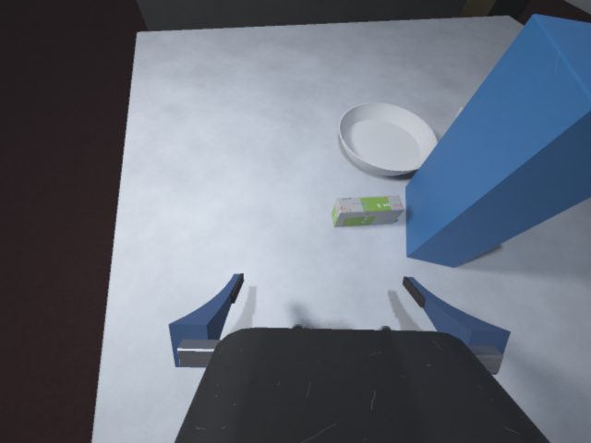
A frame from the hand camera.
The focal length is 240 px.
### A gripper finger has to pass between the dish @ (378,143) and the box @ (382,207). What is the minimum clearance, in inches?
1.4

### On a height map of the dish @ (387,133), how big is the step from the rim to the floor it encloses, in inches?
0.7

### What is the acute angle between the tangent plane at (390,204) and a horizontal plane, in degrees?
1

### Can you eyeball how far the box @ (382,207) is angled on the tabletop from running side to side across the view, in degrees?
6

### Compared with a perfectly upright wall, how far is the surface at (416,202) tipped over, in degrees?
0

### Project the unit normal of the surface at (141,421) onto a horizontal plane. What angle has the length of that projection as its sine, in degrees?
0

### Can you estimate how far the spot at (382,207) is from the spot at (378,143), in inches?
4.5

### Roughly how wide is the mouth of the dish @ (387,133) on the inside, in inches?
4.4

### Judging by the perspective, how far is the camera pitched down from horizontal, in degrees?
60

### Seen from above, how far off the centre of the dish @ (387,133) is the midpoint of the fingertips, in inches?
7.9

